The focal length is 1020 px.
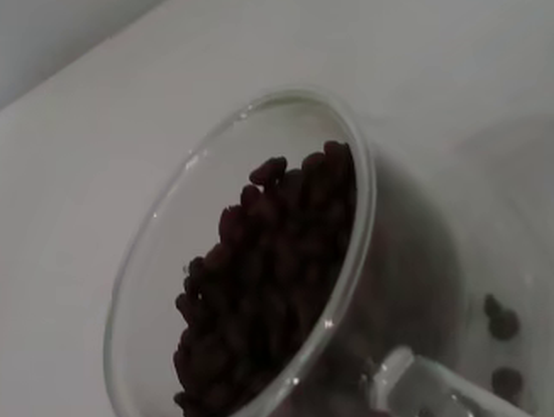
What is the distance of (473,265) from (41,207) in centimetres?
28.0

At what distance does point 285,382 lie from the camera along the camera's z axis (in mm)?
184

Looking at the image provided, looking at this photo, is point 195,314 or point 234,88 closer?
point 195,314

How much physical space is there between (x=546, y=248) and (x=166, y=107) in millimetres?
222

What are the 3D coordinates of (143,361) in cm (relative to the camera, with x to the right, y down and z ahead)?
(-3.0, 3.5, 23.3)

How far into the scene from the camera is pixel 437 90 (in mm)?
303

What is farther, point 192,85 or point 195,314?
point 192,85

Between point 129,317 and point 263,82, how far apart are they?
163 millimetres

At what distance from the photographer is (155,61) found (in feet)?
1.522

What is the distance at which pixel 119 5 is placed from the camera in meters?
0.524

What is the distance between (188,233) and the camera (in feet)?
0.813

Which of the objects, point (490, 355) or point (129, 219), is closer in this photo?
point (490, 355)

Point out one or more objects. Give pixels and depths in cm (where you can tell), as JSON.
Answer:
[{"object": "glass", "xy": [187, 246]}, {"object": "beans", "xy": [270, 265], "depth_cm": 23.7}]

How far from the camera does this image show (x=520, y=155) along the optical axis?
0.879 ft

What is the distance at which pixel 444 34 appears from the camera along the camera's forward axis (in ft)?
1.026

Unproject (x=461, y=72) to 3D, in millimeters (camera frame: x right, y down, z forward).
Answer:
(53, -40, 299)

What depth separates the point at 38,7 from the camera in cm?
53.2

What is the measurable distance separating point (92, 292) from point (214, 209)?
17.7 cm
